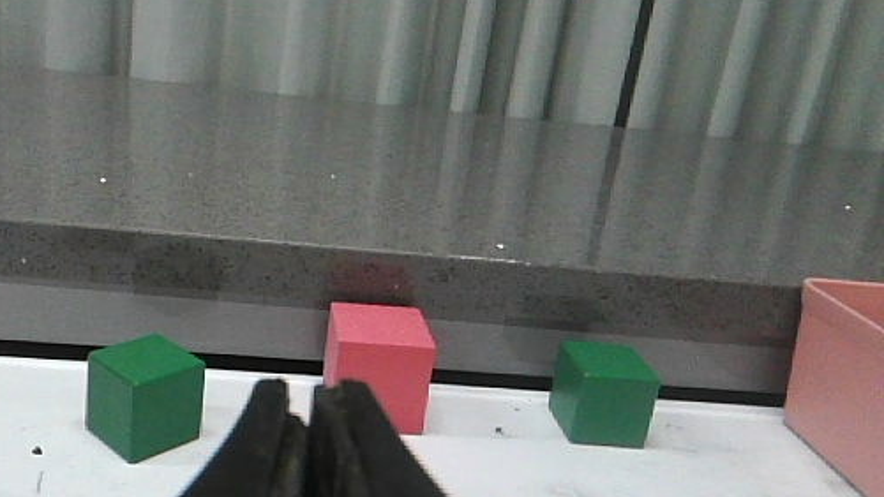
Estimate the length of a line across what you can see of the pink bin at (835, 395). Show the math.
Real size: about 12.5 cm
Opposite edges: (834, 281), (834, 467)
Size in pixels = 467 - 281 = 186 px
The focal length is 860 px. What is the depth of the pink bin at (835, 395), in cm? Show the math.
Distance = focal length * real size / size in pixels = 860 * 12.5 / 186 = 57.8 cm
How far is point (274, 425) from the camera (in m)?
0.101
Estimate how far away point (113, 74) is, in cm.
114.4
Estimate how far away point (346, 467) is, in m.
0.091
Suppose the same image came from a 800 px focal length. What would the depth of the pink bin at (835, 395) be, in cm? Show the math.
Distance = focal length * real size / size in pixels = 800 * 12.5 / 186 = 53.8 cm
